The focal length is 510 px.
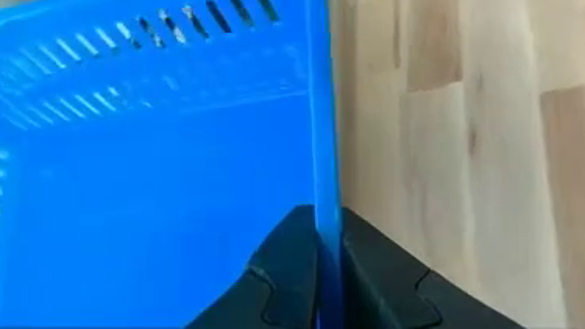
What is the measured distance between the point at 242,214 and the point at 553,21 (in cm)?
25.2

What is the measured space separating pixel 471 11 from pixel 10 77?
292mm

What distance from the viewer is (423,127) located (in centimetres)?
34.2

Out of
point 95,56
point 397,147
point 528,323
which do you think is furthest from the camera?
point 397,147

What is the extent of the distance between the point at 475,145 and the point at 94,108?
0.228 meters

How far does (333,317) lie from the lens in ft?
0.301

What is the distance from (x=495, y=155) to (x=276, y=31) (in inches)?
8.08

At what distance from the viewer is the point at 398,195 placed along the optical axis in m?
0.338

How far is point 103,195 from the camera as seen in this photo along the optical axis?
19.2 cm

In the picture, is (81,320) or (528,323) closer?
(81,320)

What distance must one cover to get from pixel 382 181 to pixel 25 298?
0.754 ft

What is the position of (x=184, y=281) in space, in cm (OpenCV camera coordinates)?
(-3.6, 3.9, 17.0)

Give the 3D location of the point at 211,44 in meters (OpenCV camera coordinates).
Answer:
(-0.026, -0.039, 0.161)

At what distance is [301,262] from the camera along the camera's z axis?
3.05 inches

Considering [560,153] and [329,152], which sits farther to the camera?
[560,153]

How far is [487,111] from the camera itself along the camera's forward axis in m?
0.320

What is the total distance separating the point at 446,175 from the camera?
323 mm

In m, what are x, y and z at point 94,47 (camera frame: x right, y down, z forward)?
(-0.066, -0.039, 0.164)

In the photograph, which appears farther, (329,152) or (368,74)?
(368,74)

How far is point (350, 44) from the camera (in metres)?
0.399

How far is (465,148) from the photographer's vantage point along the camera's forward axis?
1.054 feet

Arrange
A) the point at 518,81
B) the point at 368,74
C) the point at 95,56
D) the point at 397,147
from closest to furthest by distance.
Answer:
the point at 95,56 → the point at 518,81 → the point at 397,147 → the point at 368,74

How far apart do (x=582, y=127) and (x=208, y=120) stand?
220 mm
